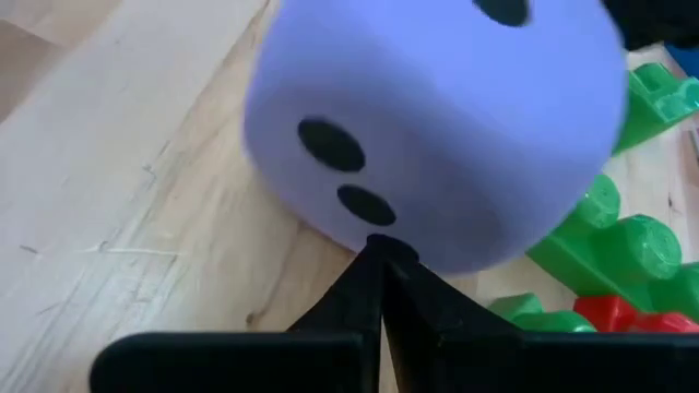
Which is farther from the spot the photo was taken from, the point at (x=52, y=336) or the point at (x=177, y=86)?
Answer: The point at (x=177, y=86)
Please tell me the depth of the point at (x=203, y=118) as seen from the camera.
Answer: 13.2 centimeters
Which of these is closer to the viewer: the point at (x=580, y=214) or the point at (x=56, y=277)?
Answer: The point at (x=56, y=277)
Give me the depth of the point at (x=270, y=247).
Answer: 12.3 centimeters
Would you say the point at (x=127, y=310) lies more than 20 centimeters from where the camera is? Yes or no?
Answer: No
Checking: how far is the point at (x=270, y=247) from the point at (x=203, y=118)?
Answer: 5.5 centimeters
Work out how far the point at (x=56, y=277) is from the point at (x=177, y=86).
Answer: 7.5 centimeters
